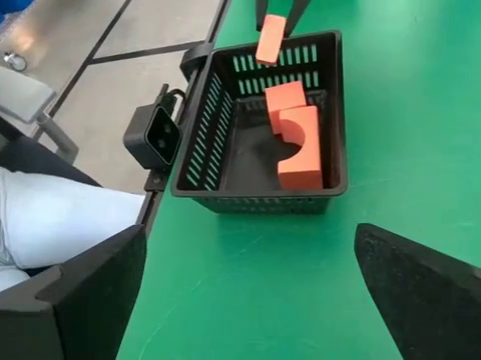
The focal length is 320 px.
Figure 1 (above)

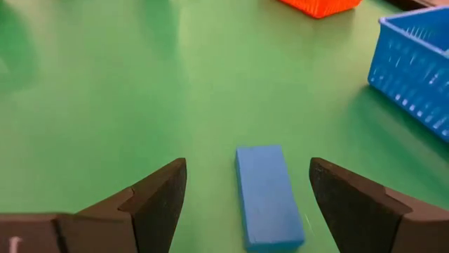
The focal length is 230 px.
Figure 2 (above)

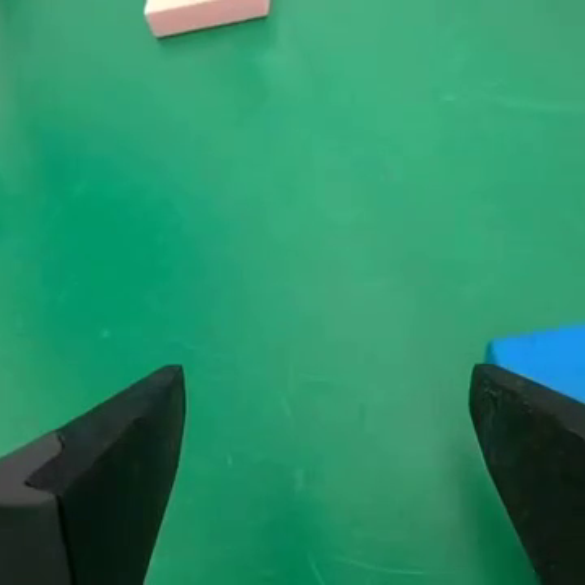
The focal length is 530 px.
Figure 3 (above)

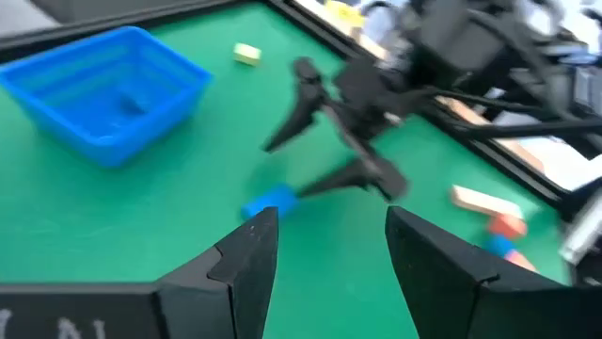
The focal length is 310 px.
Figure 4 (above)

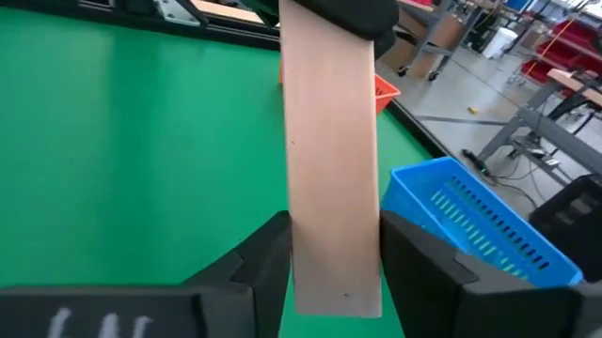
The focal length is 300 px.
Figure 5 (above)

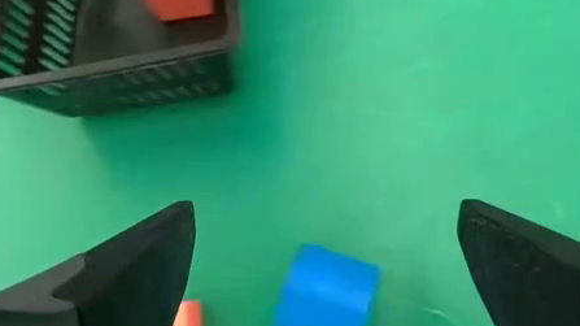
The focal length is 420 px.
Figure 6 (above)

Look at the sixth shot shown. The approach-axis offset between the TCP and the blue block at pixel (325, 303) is 0.018 m.
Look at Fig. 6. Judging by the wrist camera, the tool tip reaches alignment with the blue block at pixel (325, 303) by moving down.
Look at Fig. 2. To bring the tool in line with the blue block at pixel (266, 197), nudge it right.
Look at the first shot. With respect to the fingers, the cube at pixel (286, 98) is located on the right.
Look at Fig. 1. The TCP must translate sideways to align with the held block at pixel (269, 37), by 0.025 m to the right.
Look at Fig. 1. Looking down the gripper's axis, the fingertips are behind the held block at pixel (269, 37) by 0.149 m.
